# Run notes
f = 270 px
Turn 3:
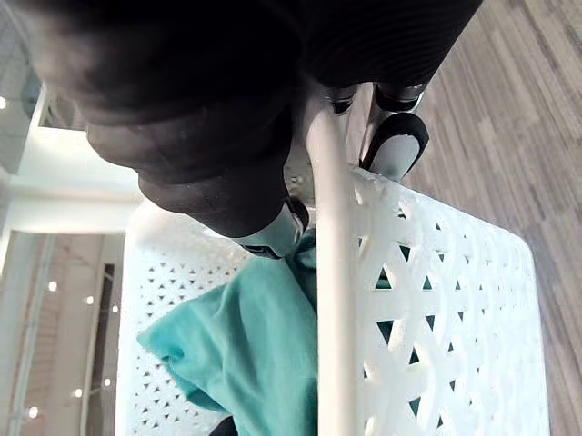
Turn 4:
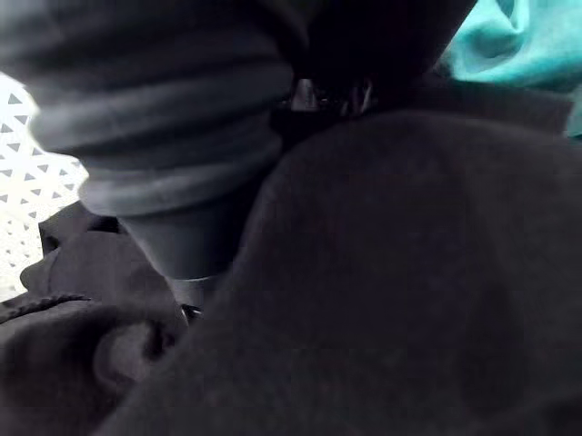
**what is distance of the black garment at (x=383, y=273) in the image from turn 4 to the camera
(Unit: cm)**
5.7 cm

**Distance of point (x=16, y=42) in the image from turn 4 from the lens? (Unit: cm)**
6.3 cm

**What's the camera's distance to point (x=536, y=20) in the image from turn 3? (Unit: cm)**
66.0 cm

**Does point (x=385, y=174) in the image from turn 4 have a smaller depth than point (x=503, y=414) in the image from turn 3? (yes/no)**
yes

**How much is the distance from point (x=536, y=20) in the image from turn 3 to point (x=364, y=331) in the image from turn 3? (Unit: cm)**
100.5 cm

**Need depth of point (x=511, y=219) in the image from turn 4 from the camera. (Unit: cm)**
5.6 cm

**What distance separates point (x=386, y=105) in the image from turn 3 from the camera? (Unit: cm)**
9.9 cm

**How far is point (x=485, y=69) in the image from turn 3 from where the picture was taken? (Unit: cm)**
79.9 cm

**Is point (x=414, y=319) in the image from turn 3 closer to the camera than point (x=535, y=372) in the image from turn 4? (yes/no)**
no

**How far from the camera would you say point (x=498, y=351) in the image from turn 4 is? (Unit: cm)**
6.6 cm

